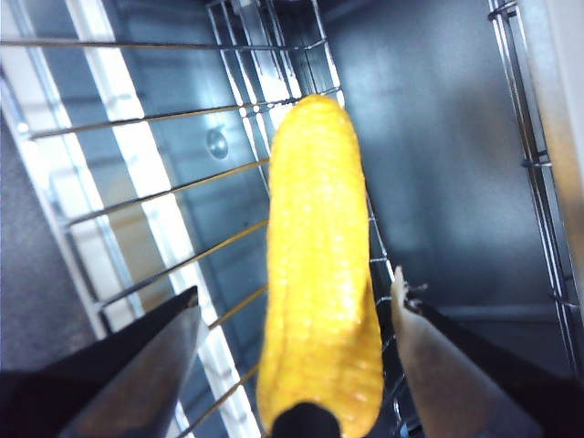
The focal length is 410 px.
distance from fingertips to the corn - 1 cm
